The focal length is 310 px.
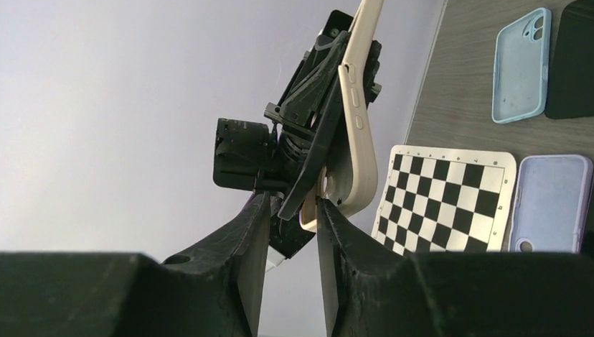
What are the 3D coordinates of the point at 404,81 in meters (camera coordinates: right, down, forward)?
(0.261, -0.210, 0.746)

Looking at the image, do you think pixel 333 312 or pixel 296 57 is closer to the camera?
pixel 333 312

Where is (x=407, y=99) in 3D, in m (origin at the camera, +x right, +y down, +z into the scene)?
(0.257, -0.160, 0.716)

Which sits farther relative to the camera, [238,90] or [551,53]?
[238,90]

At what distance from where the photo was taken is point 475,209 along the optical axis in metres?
0.476

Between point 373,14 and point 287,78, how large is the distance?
0.519 m

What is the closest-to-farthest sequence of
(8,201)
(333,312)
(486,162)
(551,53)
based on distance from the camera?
(333,312), (551,53), (486,162), (8,201)

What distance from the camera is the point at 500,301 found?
31 millimetres

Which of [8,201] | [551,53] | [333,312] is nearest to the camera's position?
[333,312]

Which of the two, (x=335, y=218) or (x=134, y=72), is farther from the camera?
(x=134, y=72)

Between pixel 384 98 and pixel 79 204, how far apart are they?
714 millimetres

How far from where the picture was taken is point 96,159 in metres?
0.630

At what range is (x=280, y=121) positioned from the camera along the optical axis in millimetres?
244

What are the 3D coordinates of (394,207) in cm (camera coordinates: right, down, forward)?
(21.6, 8.6, 68.2)

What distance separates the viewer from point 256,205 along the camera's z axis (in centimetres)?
13.0

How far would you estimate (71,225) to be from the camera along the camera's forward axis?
64.9 cm

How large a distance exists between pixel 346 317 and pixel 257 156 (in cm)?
25.0

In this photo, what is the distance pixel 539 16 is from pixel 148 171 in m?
0.726

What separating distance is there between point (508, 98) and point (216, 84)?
523 millimetres

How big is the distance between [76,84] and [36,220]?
29.1cm

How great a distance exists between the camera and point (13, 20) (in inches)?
21.50

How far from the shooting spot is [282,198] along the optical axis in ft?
1.095

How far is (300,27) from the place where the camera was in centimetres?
66.0
